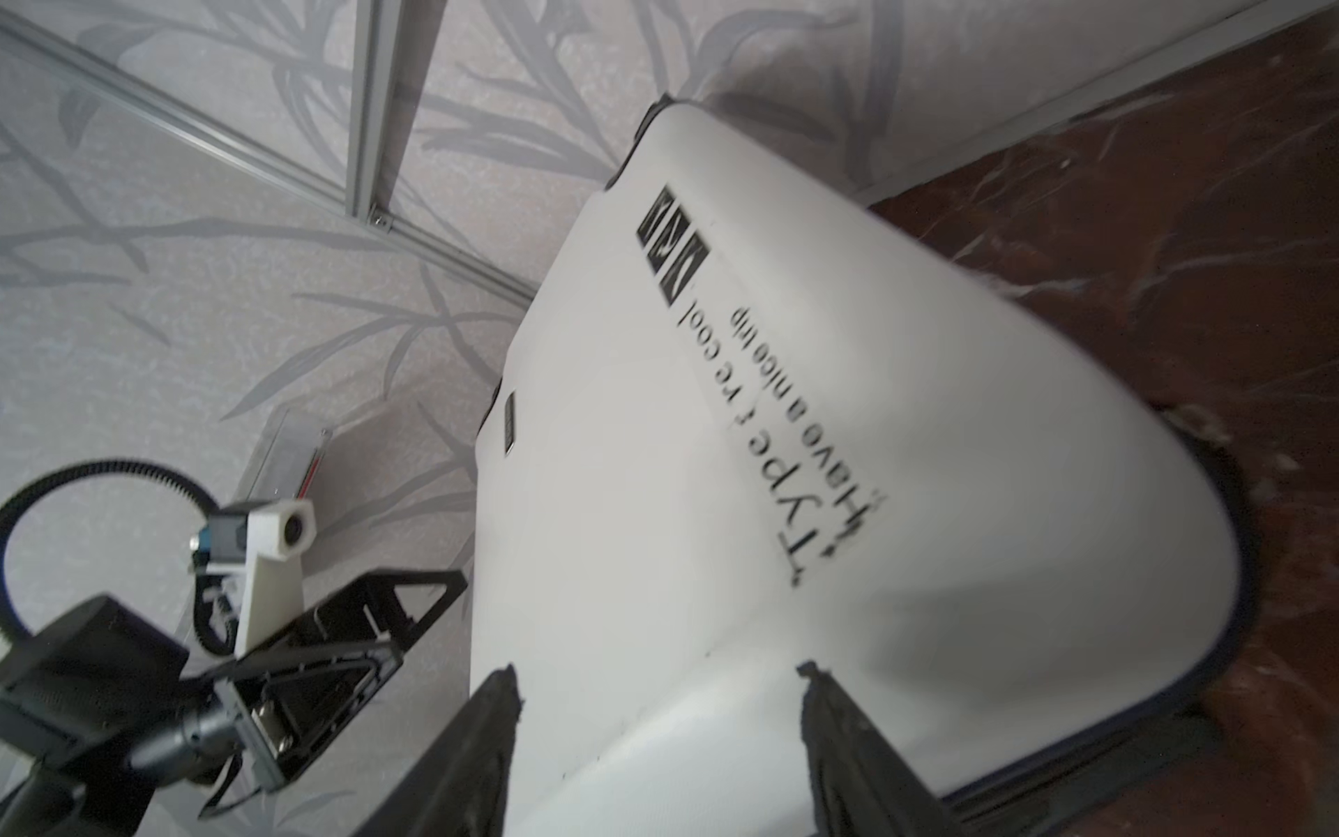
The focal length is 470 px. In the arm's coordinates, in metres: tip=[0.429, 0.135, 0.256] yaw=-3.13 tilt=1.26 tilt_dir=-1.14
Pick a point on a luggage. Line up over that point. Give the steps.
Luggage: at (723, 507)
Spot straight below the gripper: (769, 701)
Offset right in the picture: about -0.003 m
Offset up in the picture: about 0.047 m
Picture right, in the arm's axes = (cos(yaw), sin(yaw)) = (cos(-3.13), sin(-3.13)) = (-1.000, -0.012)
Picture up, in the arm's axes = (-sin(yaw), cos(yaw)) = (0.012, -1.000)
Move = offset right * picture right + offset up * picture up = -0.003 * (-1.000, -0.012) + 0.047 * (0.012, -1.000) = (0.004, -0.047) m
New position = tip + move = (0.429, 0.135) + (0.004, -0.047) = (0.433, 0.088) m
Length of the move = sqrt(0.004^2 + (-0.047)^2) = 0.047 m
Lined up before moving (within 0.02 m)? 0.047 >= 0.02, so no
